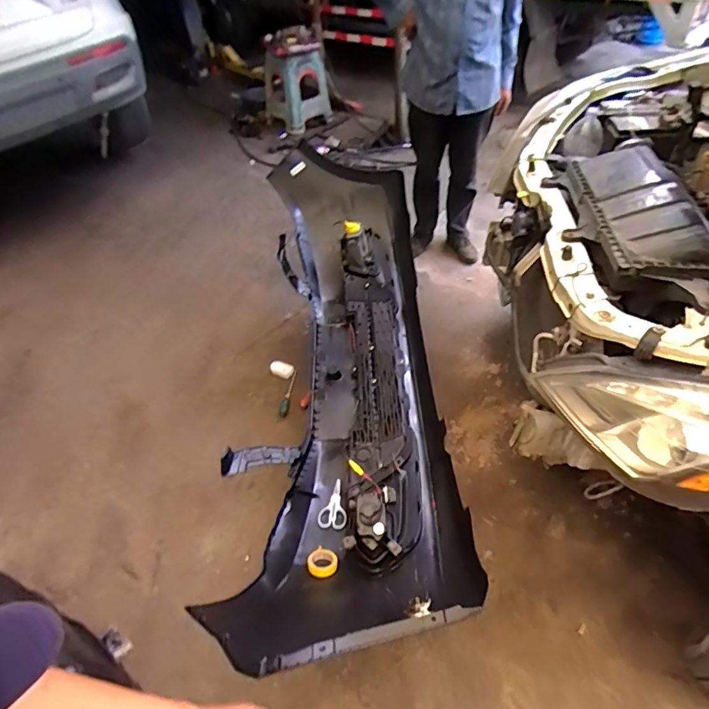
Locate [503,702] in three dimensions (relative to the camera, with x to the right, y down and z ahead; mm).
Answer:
(392, 918, 1276)

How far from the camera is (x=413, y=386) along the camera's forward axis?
1.632m

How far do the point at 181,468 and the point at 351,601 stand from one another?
111.0cm

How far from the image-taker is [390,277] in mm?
2012

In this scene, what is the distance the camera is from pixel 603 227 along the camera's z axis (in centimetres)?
106.9

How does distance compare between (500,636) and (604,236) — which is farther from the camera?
(500,636)

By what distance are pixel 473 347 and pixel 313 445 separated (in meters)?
1.060

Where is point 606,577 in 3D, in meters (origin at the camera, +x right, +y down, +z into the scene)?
(0.760, 0.675, 1.463)

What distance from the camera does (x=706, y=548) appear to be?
142.6 cm

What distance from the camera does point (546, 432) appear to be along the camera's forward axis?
3.984 ft

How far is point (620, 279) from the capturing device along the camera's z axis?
1.004 m

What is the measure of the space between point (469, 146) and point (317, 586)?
6.774 feet

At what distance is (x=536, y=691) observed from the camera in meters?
1.291

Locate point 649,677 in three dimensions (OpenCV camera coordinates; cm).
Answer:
(77.5, 84.8, 127.2)

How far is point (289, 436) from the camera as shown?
2.035 m

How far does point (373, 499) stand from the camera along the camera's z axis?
117.5 centimetres

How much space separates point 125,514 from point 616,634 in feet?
5.445

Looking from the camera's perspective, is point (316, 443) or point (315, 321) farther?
point (315, 321)

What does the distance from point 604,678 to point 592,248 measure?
3.692 ft

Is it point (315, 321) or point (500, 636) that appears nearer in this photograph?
point (500, 636)

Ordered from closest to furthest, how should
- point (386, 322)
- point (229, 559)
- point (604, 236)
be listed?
point (604, 236) → point (229, 559) → point (386, 322)

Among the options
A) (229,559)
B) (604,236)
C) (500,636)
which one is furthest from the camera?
(229,559)

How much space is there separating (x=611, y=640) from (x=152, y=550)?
1455 mm
